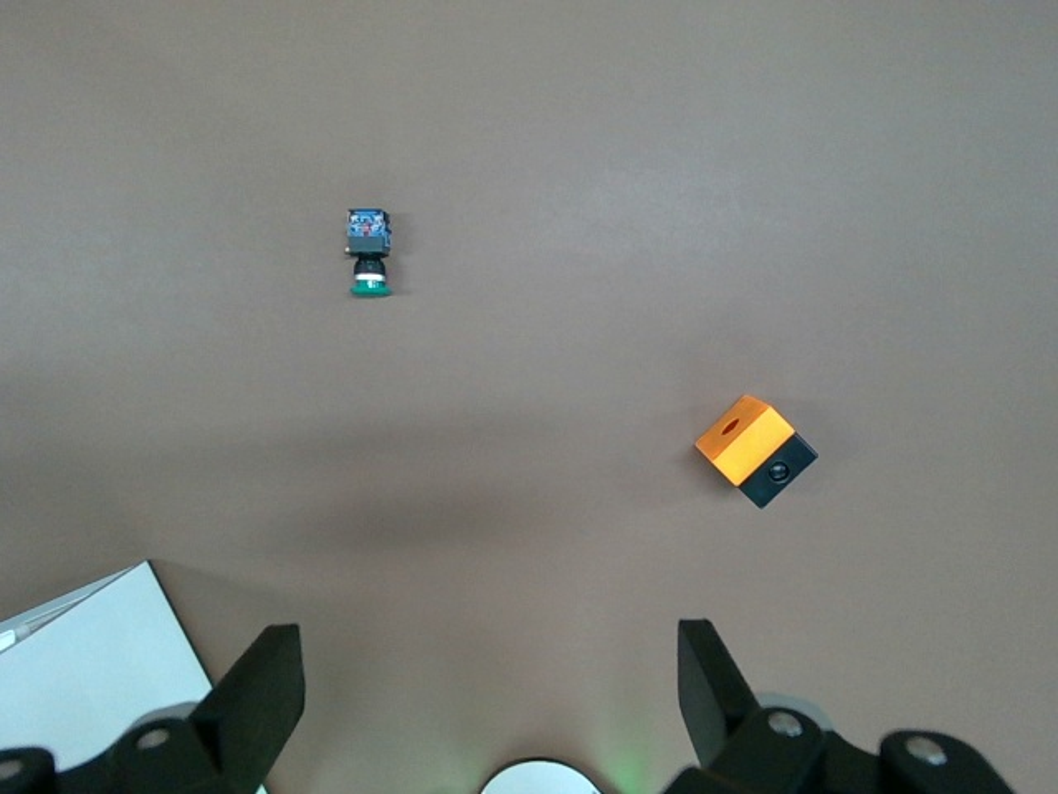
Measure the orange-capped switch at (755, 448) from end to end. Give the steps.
Actual size ≈ 8.8 cm
Opposite edges: (723, 416), (789, 482)
Size in the image = √((789 - 723)² + (482 - 416)²) = 93 px
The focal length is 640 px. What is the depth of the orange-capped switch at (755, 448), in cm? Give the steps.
Depth = focal length × actual size / size in the image = 640 × 8.8 / 93 = 60.6 cm
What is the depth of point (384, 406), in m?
0.647
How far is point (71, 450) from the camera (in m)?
0.662
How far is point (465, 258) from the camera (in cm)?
62.3
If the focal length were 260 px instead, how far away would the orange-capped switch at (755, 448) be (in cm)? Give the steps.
Depth = focal length × actual size / size in the image = 260 × 8.8 / 93 = 24.6 cm
